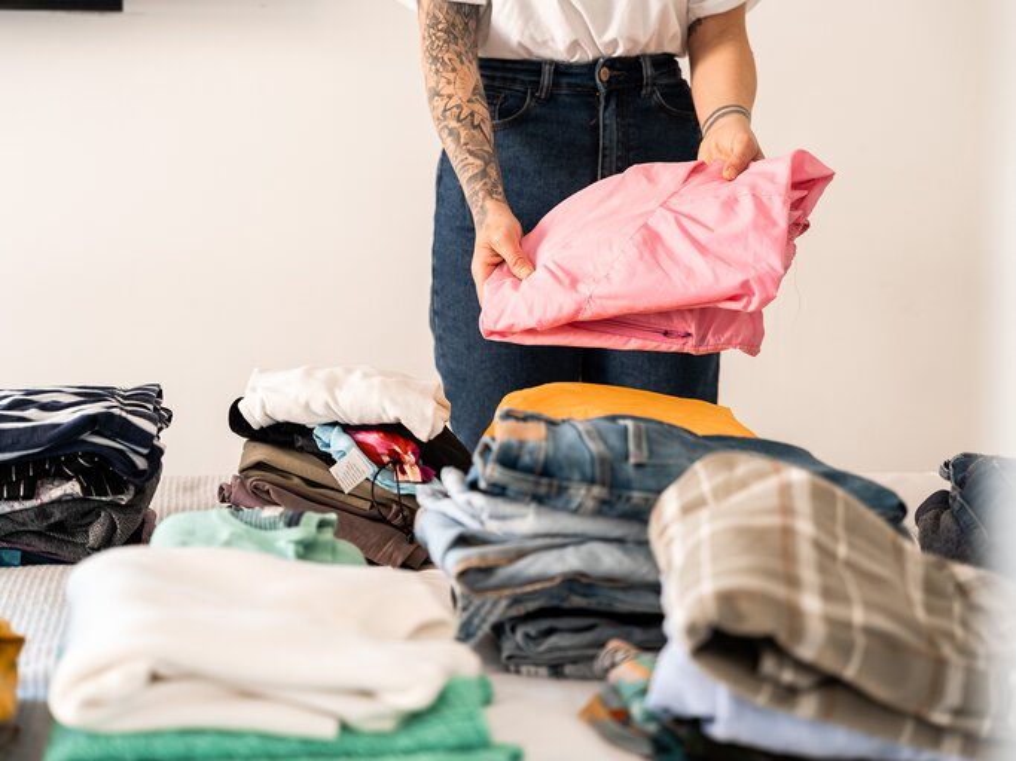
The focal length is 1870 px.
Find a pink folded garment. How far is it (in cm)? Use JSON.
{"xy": [659, 257], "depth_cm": 209.2}
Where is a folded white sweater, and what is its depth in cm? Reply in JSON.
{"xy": [249, 642], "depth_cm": 151.6}
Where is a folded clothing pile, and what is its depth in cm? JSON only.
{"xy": [573, 528], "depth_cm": 171.4}
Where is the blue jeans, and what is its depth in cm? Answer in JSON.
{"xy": [624, 464], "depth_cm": 169.8}
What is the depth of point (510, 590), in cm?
169.4
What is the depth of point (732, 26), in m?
2.510
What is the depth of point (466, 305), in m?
2.543
